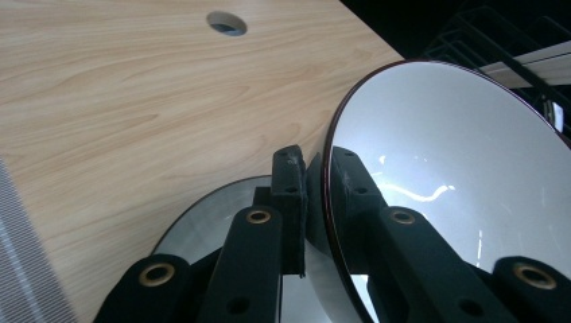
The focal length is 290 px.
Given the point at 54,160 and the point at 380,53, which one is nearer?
the point at 54,160

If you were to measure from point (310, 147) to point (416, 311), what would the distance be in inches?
9.23

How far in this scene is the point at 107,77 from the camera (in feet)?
0.821

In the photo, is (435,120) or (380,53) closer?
(435,120)

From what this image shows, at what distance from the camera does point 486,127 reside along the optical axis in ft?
0.570

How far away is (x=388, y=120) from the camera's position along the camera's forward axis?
173 millimetres

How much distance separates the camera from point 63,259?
167 millimetres

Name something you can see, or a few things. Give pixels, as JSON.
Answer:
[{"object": "plate", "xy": [209, 222]}]

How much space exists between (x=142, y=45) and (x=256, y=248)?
0.294 meters

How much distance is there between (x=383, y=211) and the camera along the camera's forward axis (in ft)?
0.246

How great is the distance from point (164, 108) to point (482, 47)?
0.935ft

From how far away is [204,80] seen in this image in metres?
0.288

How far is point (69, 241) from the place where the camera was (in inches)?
6.81

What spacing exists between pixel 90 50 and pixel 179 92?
0.086m

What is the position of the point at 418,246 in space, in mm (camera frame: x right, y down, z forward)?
(28, 18, 62)

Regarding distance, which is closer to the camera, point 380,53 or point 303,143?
point 303,143

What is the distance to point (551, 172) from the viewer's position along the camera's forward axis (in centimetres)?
15.9

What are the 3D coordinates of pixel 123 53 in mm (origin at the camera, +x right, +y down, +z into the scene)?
(-152, -102, 272)
